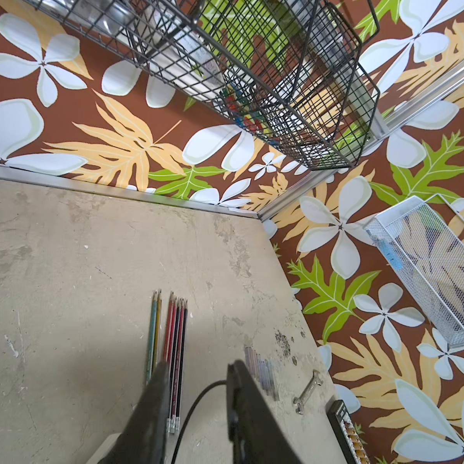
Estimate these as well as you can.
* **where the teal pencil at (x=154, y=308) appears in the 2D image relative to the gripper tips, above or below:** Above.
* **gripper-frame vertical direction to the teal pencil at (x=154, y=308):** Down.
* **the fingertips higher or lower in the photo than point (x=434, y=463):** Higher.
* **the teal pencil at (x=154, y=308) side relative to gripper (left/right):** Left.
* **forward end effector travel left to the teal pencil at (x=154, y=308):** 26.2 centimeters.
